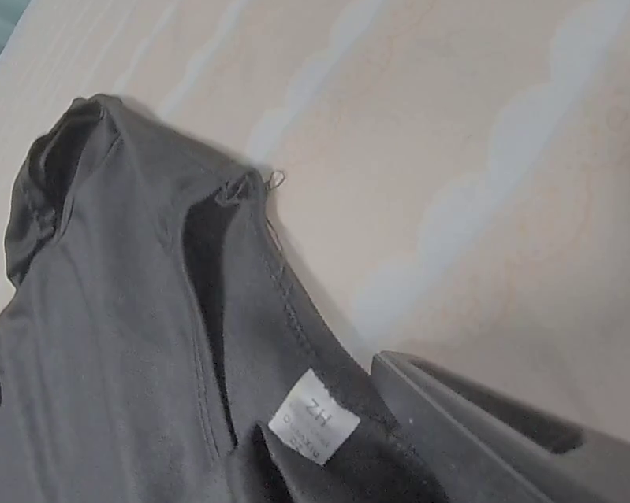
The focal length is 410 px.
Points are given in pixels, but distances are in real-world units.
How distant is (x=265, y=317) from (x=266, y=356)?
1.2cm

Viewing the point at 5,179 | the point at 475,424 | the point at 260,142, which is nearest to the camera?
the point at 475,424

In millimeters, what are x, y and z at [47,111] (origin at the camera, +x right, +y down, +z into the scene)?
(-287, -148, 359)

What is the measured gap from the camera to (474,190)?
0.113 meters

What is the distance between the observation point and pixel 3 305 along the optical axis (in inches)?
11.89

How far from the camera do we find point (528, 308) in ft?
0.332

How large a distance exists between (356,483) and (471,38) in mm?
127

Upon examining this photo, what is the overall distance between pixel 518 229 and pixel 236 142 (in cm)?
11.4

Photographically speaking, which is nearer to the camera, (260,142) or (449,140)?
(449,140)

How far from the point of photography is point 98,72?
289 mm

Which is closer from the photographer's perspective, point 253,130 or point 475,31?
point 475,31

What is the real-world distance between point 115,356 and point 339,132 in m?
0.137

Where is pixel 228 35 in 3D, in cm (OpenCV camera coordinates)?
(-4.0, -11.2, 18.9)

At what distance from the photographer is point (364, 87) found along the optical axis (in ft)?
0.454

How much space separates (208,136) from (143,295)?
0.263ft

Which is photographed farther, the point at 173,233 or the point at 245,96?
the point at 245,96

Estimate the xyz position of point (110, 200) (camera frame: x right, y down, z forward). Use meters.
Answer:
(-0.111, -0.026, 0.205)

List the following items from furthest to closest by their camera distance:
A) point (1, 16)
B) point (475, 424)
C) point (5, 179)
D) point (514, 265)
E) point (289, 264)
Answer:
1. point (1, 16)
2. point (5, 179)
3. point (289, 264)
4. point (514, 265)
5. point (475, 424)

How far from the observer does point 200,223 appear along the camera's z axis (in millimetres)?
149

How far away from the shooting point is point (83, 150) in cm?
24.3

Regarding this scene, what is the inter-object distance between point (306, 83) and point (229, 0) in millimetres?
93

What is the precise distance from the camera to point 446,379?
0.096 meters

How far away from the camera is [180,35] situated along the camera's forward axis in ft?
0.716
